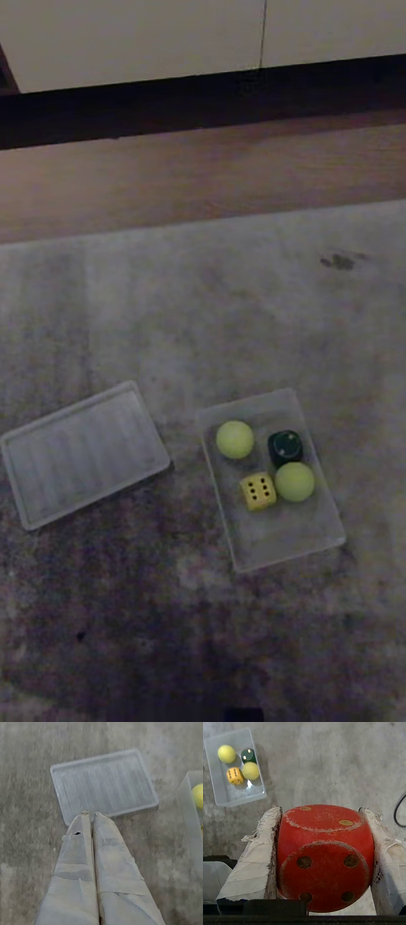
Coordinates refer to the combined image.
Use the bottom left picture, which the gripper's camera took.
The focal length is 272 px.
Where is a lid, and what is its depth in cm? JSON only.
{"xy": [104, 783], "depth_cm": 77.1}
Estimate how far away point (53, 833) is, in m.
0.723
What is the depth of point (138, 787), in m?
0.772
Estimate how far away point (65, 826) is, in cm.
71.7
